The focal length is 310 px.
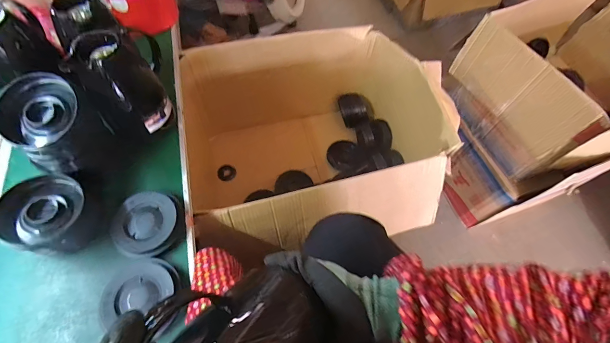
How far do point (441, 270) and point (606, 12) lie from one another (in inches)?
61.98

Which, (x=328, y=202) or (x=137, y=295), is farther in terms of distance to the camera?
(x=328, y=202)

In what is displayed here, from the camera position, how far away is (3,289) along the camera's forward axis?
19.72 inches

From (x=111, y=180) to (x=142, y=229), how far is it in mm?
127

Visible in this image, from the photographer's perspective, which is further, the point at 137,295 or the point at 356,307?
the point at 137,295

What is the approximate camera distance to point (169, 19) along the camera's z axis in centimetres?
81.4

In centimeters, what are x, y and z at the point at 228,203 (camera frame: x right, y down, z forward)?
(-26.3, 11.1, 105.3)

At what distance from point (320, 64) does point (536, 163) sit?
2.498ft

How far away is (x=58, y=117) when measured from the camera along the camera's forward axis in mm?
508

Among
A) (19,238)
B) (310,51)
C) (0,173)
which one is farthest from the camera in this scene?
(310,51)

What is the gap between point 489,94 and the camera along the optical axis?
3.352 ft

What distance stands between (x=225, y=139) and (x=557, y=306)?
0.966 metres

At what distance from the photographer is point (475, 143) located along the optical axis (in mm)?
1166

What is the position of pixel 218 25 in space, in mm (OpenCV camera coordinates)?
(-453, -768, 1608)

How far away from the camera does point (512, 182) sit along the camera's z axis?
108.3cm

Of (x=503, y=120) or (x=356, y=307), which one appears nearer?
(x=356, y=307)

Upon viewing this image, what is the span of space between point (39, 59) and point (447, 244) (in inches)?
62.79

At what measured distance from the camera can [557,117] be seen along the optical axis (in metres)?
0.850

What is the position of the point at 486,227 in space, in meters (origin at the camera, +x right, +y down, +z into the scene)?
(0.831, 0.257, 1.405)

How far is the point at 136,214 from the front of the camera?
543 mm

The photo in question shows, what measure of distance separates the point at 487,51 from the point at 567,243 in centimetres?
110.4

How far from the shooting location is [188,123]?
953 mm

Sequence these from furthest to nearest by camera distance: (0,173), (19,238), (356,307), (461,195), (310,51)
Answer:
(461,195) → (310,51) → (0,173) → (19,238) → (356,307)
